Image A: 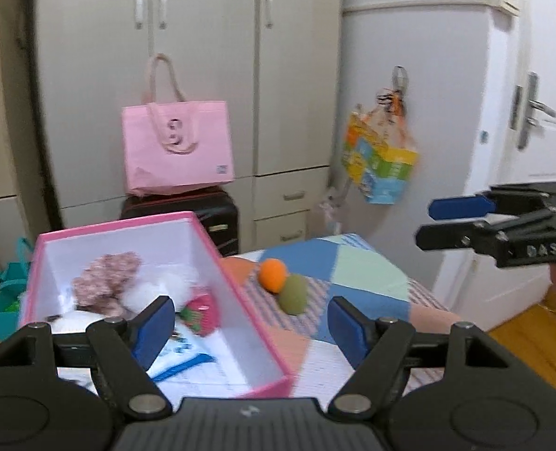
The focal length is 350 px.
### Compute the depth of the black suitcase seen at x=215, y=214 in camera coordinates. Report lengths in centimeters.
About 100.8 cm

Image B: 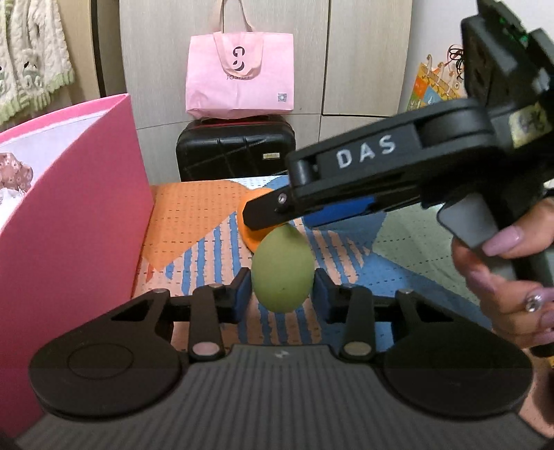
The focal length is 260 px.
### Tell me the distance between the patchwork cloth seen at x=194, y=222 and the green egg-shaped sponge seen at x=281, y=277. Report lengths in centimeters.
About 11.2 cm

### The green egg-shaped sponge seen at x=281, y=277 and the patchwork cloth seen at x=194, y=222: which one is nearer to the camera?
The green egg-shaped sponge

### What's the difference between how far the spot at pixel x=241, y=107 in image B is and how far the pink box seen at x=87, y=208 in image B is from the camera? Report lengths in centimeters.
About 58.2 cm

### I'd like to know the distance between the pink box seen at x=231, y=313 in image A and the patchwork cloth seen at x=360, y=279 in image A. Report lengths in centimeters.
About 25.3 cm

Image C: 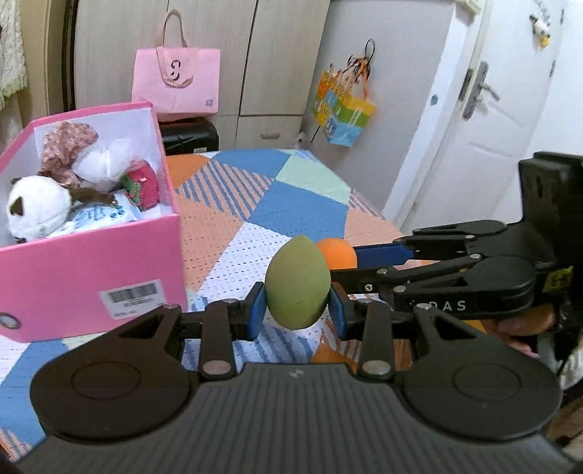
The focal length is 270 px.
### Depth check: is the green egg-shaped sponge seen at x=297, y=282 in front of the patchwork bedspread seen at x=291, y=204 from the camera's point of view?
Yep

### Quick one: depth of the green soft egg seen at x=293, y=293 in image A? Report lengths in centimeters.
About 44.6 cm

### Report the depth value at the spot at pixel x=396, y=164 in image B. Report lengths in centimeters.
About 7.5 cm

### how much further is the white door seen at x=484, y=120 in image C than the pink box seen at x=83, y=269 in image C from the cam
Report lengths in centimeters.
About 65.8 cm

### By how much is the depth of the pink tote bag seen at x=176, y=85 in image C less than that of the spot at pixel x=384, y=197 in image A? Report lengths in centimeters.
26.5 cm

